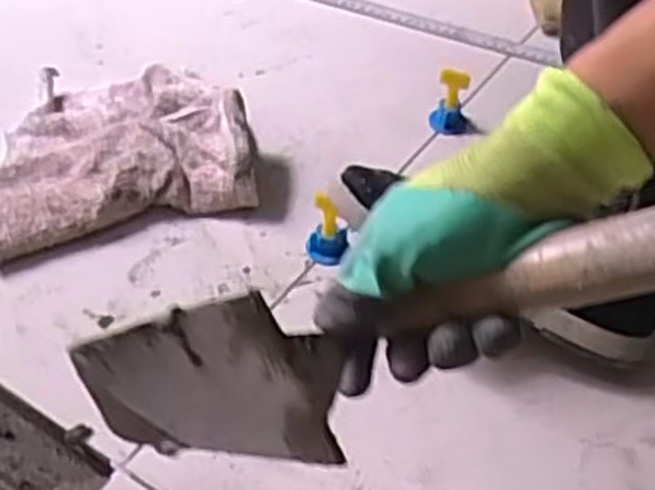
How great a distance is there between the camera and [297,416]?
16.45 inches

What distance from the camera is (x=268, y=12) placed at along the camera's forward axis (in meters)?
0.897

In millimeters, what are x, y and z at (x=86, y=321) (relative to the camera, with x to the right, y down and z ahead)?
(-169, 54, 628)

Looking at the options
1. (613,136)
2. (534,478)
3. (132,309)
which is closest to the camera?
(613,136)

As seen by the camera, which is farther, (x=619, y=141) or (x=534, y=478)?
(x=534, y=478)

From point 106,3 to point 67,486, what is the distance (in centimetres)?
50.4

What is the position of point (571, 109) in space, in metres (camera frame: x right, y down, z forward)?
(0.099, -0.055, 0.368)

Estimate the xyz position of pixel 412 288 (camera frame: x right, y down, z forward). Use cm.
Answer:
(3.7, 1.9, 39.3)

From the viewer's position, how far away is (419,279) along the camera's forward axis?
0.386 m

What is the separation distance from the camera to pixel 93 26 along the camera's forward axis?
2.823 feet

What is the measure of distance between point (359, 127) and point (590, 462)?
0.357 metres

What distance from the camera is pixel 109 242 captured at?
0.679 metres

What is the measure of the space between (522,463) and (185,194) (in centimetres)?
32.2

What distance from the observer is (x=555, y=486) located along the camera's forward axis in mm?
556

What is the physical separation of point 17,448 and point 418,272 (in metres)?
0.331

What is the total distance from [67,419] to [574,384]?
339 mm

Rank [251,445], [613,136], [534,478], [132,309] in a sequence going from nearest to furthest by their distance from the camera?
[613,136], [251,445], [534,478], [132,309]

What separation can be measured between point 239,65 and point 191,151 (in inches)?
6.73

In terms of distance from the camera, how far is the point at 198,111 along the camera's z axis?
0.724 metres

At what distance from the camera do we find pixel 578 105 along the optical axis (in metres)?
0.366

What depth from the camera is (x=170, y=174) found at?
0.692 m

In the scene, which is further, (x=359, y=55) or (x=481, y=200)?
(x=359, y=55)

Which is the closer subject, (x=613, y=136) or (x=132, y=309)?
(x=613, y=136)
